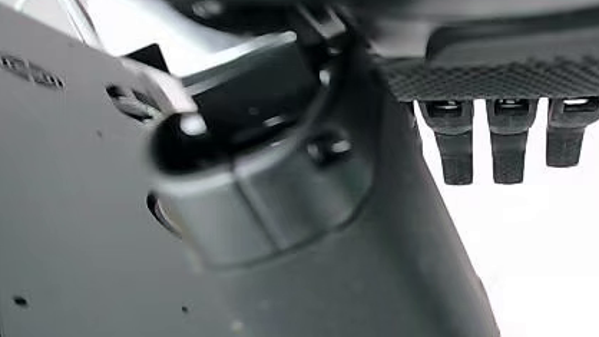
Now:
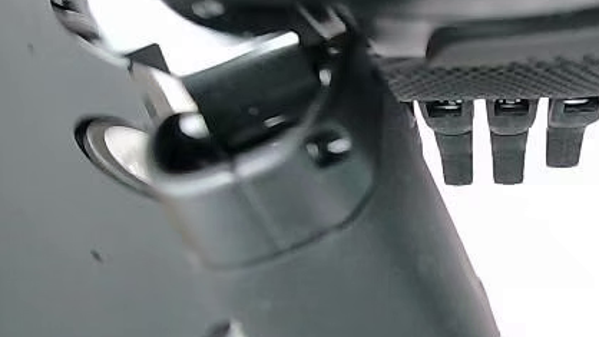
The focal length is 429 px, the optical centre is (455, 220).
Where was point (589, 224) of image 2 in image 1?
out of view
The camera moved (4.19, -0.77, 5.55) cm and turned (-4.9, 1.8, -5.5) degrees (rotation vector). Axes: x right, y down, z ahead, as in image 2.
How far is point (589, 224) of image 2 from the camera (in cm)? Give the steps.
In image 1: out of view, so can't triangulate
Estimated depth ≈ 46.0 cm
